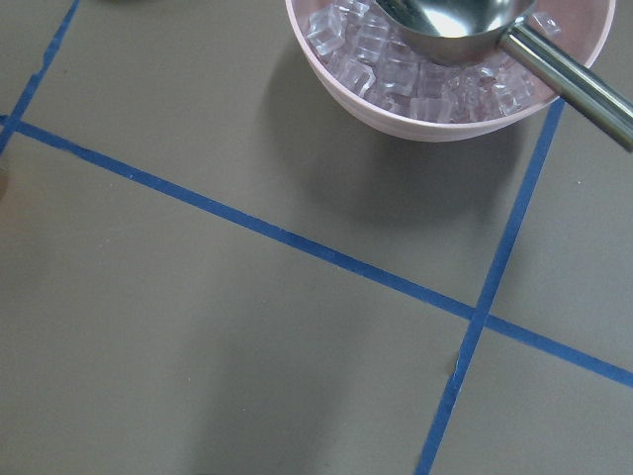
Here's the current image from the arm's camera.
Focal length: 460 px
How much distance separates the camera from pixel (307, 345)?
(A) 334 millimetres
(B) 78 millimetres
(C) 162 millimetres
A

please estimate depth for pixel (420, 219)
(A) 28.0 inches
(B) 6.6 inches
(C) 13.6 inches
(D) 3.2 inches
C

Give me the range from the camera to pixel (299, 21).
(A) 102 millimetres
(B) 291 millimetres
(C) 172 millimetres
B

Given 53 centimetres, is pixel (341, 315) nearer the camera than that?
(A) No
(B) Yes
B

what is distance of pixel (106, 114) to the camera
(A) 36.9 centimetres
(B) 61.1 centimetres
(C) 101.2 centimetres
A

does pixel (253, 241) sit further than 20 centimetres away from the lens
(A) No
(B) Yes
B

